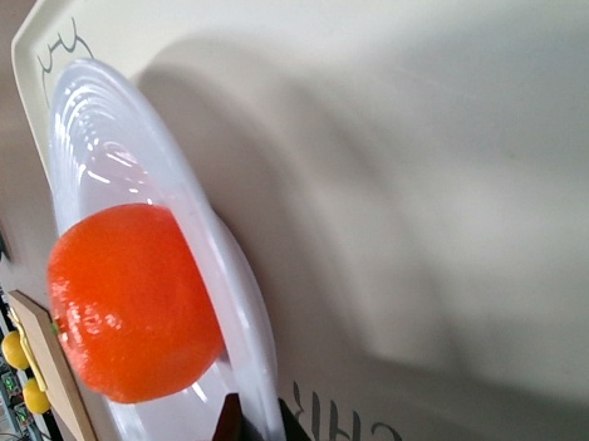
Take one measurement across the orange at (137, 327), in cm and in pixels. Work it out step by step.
Real size ≈ 6.8 cm
Edge pixels: (95, 214), (162, 394)
Apparent size = √((162 - 95)² + (394 - 214)²) = 192 px
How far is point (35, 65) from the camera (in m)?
0.32
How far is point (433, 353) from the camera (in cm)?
12.8
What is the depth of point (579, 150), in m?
0.09
